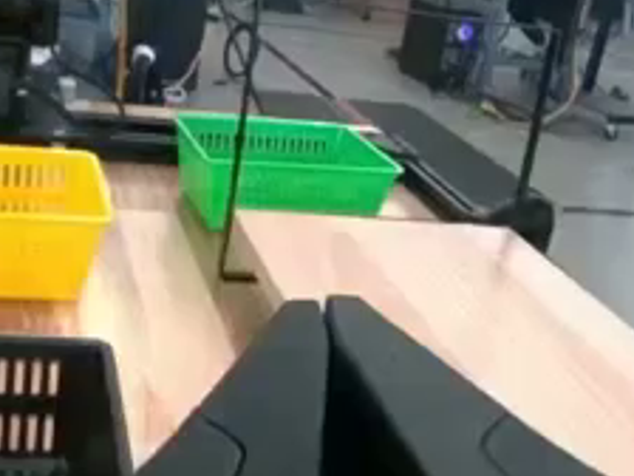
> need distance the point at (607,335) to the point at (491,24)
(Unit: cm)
It comes to 352.1 cm.
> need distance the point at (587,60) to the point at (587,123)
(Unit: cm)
It comes to 26.6 cm.
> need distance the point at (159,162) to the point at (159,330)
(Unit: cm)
It comes to 31.2 cm.
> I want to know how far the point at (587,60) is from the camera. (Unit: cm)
Roughly 399.9 cm.
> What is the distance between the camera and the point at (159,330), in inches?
Depth: 19.2 in.
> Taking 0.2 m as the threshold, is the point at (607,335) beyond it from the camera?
Yes
